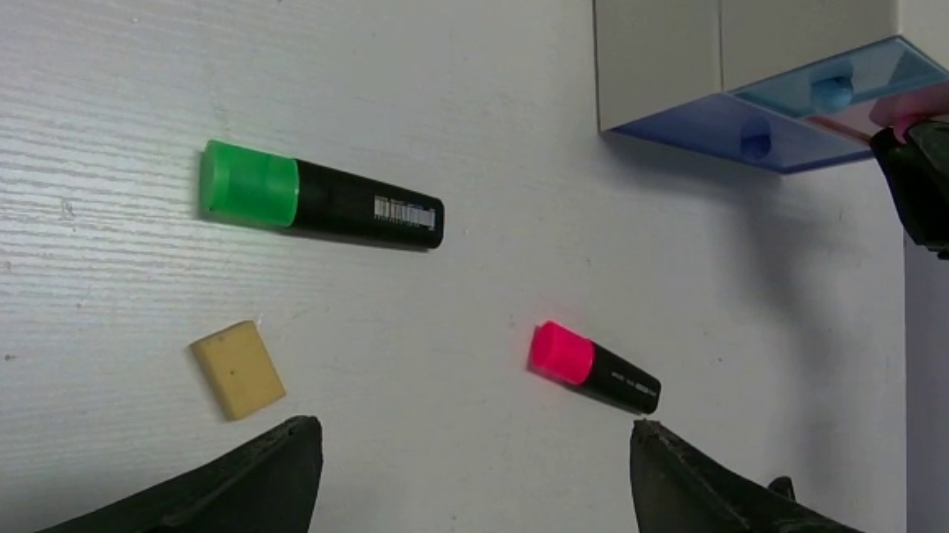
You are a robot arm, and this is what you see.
Q1. sideways offset the small blue drawer at x=879, y=69 vs gripper
Tell me briefly.
A1. Close to 18.2cm to the right.

Q2. The pink-ended marker at x=563, y=355, left or right of the fingertips, and how much? Tell me briefly.
A2. About 4.1cm to the right, I think.

Q3. How much do the fingers need to go left or right to get in line with the small tan block? Tell me briefly.
A3. For the small tan block: 9.2cm to the left.

Q4. Tool tip moves 9cm along its heading. Still short of the pink-ended marker at x=563, y=355 afterwards? Answer yes or no.
A4. Yes.

Q5. What's the distance to the small tan block from the camera position? Tell me briefly.
A5. Looks like 23.7cm.

